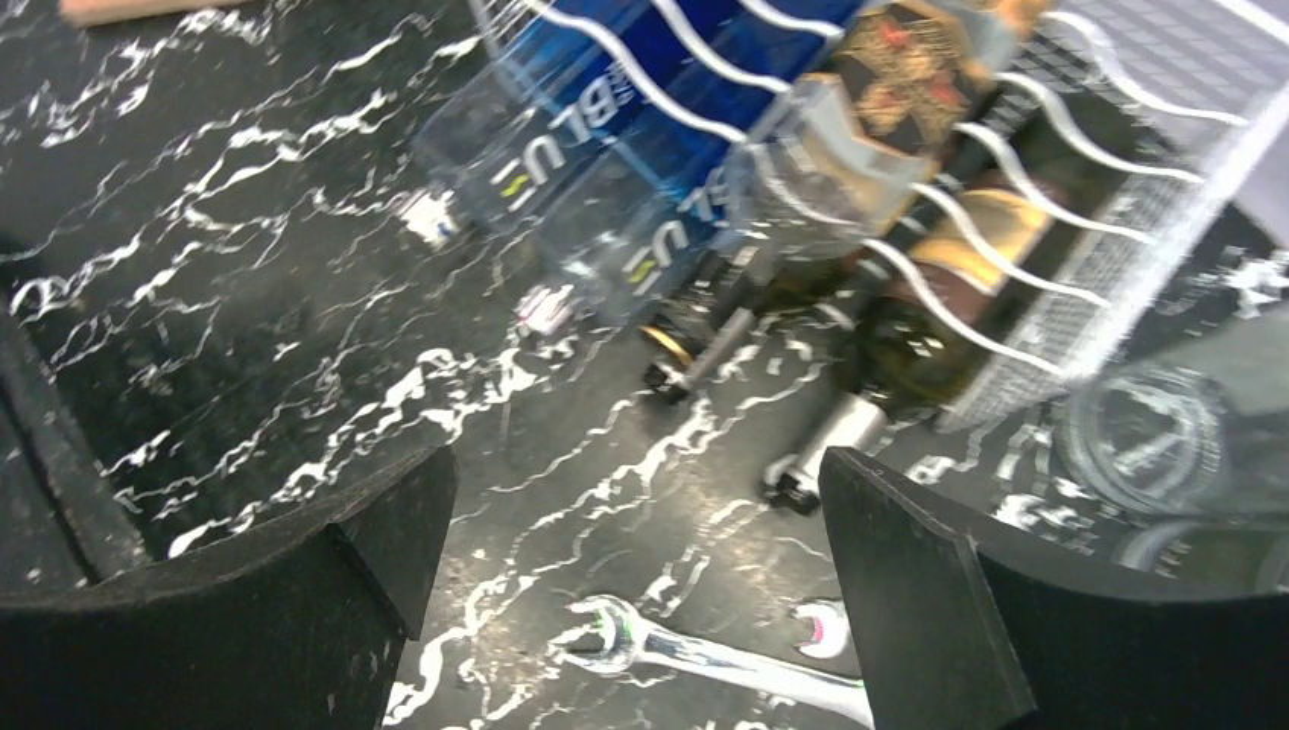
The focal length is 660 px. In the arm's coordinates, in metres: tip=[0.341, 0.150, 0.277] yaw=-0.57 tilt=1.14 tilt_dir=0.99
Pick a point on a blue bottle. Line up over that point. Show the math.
Blue bottle: pixel (628, 227)
Going straight down, the gripper lands at: (634, 515)
Offset right in the picture ≈ -0.003 m
Offset up in the picture ≈ 0.167 m
Picture right, in the arm's axes = (cos(yaw), sin(yaw)) = (cos(-0.57), sin(-0.57)) = (0.842, -0.540)
Picture up, in the arm's axes = (-sin(yaw), cos(yaw)) = (0.540, 0.842)
Move = offset right × picture right + offset up × picture up = -0.003 × (0.842, -0.540) + 0.167 × (0.540, 0.842) = (0.088, 0.142) m
Target = tip + move = (0.341, 0.150) + (0.088, 0.142) = (0.429, 0.292) m
Length of the move = √(0.088² + 0.142²) = 0.167 m
Lined up before the move (within 0.02 m)? 0.167 ≥ 0.02, so no
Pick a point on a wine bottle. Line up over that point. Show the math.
Wine bottle: pixel (911, 365)
Going straight down, the gripper lands at: (634, 515)
Offset right in the picture ≈ 0.150 m
Offset up in the picture ≈ 0.075 m
Picture right, in the arm's axes = (cos(yaw), sin(yaw)) = (cos(-0.57), sin(-0.57)) = (0.842, -0.540)
Picture up, in the arm's axes = (-sin(yaw), cos(yaw)) = (0.540, 0.842)
Move = offset right × picture right + offset up × picture up = 0.150 × (0.842, -0.540) + 0.075 × (0.540, 0.842) = (0.167, -0.018) m
Target = tip + move = (0.341, 0.150) + (0.167, -0.018) = (0.508, 0.132) m
Length of the move = √(0.167² + (-0.018)²) = 0.168 m
Lined up before the move (within 0.02 m)? 0.168 ≥ 0.02, so no
